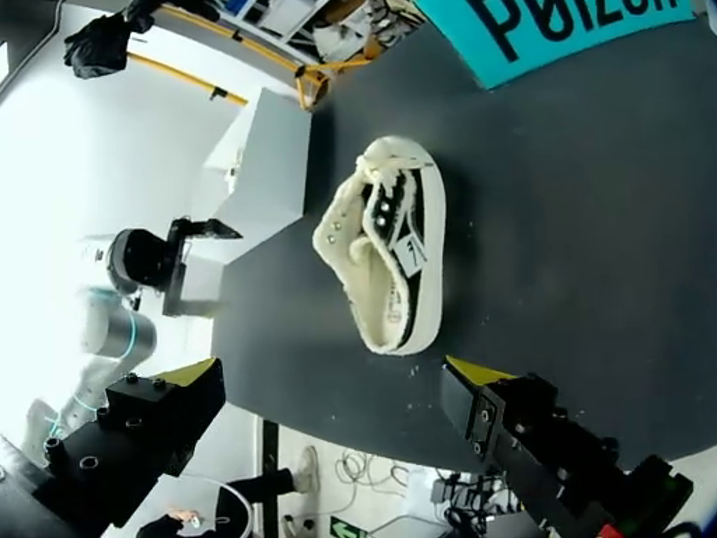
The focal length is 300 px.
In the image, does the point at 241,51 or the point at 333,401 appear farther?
the point at 241,51

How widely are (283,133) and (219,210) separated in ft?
0.674

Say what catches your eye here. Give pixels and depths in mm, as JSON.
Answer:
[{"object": "shoe", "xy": [388, 243], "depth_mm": 263}]

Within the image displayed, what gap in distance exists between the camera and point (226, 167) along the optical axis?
0.760 metres

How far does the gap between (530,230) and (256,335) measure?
1.660 feet

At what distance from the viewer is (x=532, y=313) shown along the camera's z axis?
0.743ft

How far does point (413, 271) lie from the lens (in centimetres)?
27.5

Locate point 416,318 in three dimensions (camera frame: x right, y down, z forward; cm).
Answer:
(5.5, 4.7, 27.2)

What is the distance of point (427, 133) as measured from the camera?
0.359 metres

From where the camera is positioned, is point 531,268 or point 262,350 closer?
point 531,268

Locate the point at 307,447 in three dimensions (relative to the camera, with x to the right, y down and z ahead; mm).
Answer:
(-267, 1012, 1434)

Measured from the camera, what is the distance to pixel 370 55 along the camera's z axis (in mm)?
1751

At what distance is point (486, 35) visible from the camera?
0.221m

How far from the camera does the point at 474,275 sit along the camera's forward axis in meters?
0.278

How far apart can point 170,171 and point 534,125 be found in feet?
5.938

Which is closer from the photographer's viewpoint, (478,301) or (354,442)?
(478,301)

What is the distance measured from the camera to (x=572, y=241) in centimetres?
21.0

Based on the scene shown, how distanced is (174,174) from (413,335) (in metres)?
1.758
